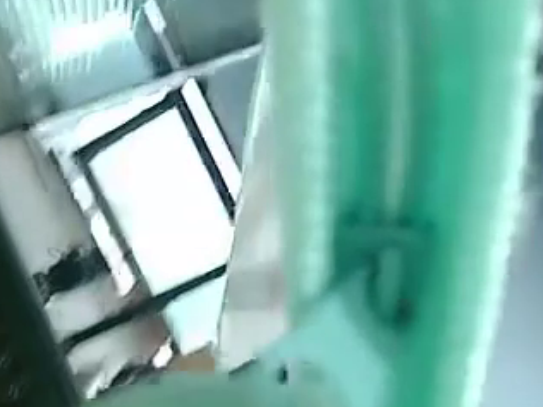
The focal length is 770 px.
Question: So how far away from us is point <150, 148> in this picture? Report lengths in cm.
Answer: 192.6 centimeters

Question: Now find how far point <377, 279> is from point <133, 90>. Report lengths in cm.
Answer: 185.1 centimeters

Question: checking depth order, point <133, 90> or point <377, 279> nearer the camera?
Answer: point <377, 279>

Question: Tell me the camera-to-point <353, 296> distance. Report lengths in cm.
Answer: 9.1 centimeters

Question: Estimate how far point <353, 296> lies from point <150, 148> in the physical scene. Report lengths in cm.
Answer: 186.4 centimeters

